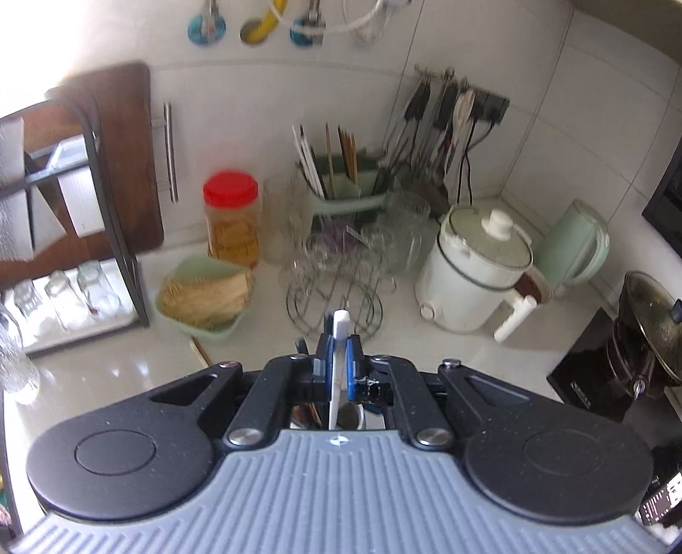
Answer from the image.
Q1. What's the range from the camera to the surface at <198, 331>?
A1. 40.2 centimeters

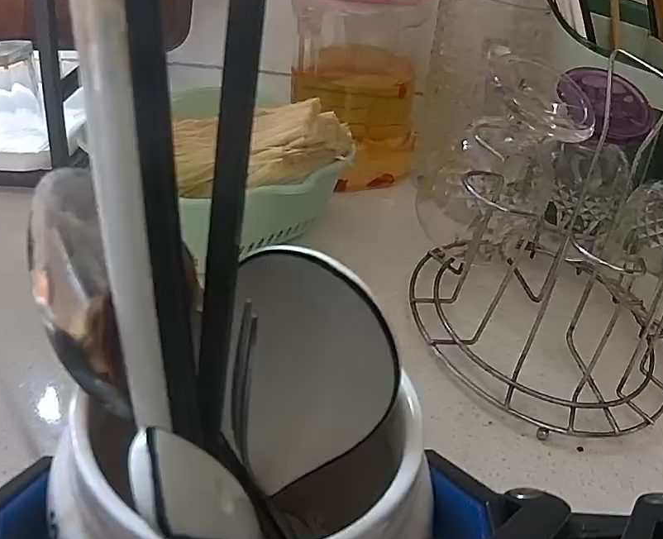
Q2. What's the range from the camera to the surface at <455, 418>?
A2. 28.2 centimeters

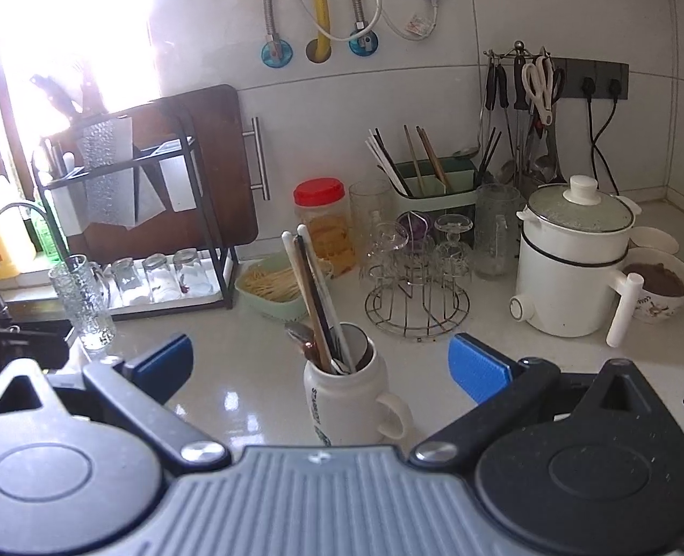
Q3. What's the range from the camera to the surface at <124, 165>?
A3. 53.3 centimeters

